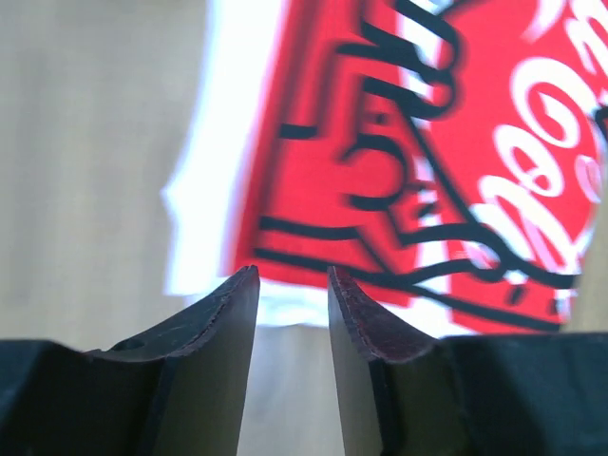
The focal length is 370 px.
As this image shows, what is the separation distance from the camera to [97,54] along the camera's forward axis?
207mm

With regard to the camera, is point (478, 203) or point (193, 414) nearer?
point (193, 414)

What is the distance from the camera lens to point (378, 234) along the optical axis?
19.5cm

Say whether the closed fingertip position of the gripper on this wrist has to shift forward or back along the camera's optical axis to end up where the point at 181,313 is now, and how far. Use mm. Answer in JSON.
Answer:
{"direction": "back", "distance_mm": 54}

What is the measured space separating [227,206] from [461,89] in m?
0.14

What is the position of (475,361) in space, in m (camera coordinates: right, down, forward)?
(0.015, 0.011, 0.033)

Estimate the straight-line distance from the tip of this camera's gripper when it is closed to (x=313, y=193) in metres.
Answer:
0.06

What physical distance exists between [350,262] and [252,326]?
0.07m

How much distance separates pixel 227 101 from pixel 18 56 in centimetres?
11.8

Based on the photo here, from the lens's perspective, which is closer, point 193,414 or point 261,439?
point 193,414

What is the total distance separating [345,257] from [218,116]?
0.11m

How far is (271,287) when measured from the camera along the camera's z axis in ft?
0.65

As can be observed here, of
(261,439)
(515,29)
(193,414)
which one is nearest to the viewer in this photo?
(193,414)

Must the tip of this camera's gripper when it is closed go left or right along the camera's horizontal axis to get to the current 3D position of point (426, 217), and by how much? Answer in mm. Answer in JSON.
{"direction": "right", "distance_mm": 68}

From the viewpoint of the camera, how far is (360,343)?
7.4cm

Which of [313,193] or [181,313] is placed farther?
[313,193]

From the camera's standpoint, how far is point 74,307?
0.22 m

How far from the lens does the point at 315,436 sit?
228 mm

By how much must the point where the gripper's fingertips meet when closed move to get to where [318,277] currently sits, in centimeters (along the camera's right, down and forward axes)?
(1.2, 0.7, 4.7)

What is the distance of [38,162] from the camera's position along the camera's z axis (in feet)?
0.69

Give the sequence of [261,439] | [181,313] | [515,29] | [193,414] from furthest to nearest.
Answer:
[261,439], [515,29], [181,313], [193,414]

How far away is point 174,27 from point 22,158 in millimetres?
115

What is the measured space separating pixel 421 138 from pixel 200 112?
12.3 centimetres

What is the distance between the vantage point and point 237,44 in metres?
0.21

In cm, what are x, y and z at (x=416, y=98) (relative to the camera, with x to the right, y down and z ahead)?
(5.6, -6.9, 18.9)

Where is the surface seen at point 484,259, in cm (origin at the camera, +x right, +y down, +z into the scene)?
(9.5, 1.4, 19.7)

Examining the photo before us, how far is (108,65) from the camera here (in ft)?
0.68
